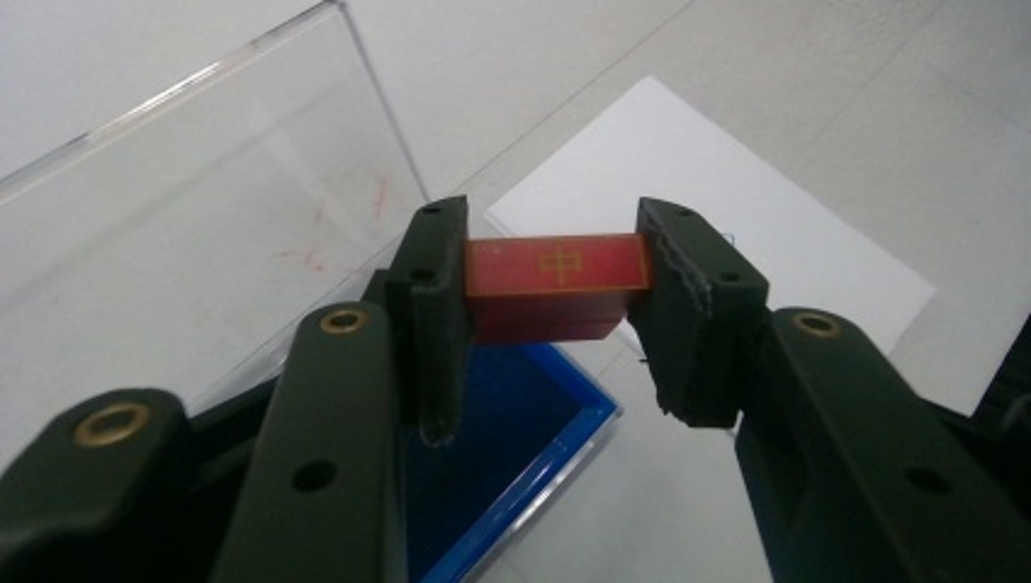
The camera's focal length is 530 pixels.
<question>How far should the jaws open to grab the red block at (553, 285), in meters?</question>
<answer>0.034</answer>
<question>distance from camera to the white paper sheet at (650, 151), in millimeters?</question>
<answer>228</answer>
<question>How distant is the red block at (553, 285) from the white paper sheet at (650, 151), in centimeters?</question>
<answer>15.3</answer>
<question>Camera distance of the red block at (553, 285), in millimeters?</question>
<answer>96</answer>
